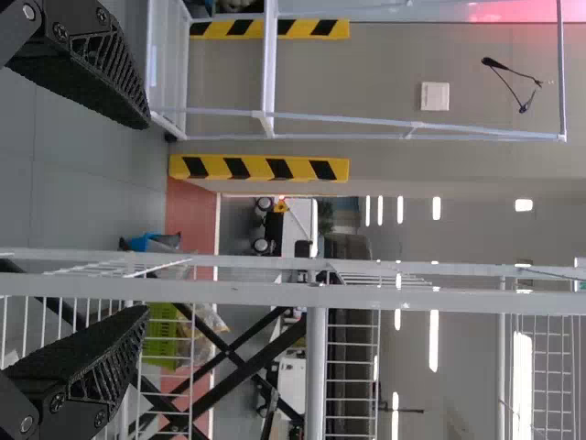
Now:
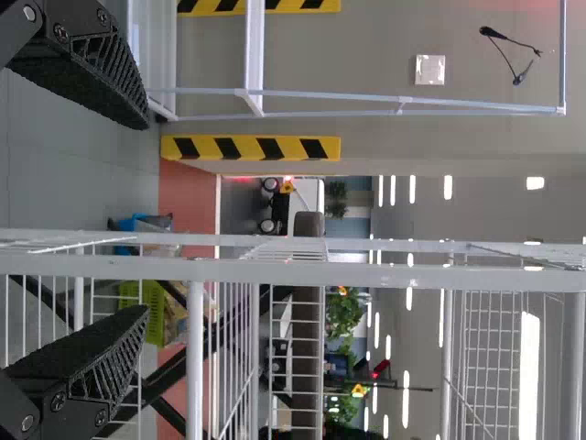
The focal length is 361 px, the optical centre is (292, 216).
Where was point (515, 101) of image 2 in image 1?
[520, 128]
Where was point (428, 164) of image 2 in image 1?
[427, 187]
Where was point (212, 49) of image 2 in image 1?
[224, 72]
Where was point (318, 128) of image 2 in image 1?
[324, 150]
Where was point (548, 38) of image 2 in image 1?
[548, 69]
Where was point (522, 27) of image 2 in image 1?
[524, 59]
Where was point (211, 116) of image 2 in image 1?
[219, 136]
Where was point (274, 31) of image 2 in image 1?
[283, 56]
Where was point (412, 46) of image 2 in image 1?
[417, 74]
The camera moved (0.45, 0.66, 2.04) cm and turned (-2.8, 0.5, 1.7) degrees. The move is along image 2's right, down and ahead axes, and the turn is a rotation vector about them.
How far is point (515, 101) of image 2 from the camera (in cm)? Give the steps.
Match in image 1: (520, 128)
Lens distortion: small
With the camera's turn undone = (520, 128) rotated by (2.8, -0.5, -1.7) degrees = (516, 103)
Shift in y = 103 - 101 = 2 px, too small to triangulate
Depth: about 143.7 cm
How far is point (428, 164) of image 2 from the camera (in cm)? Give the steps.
Match in image 1: (427, 187)
Lens distortion: small
With the camera's turn undone = (427, 187) rotated by (2.8, -0.5, -1.7) degrees = (423, 165)
Shift in x = 423 - 428 = -5 px, too small to triangulate
Depth: about 169.9 cm
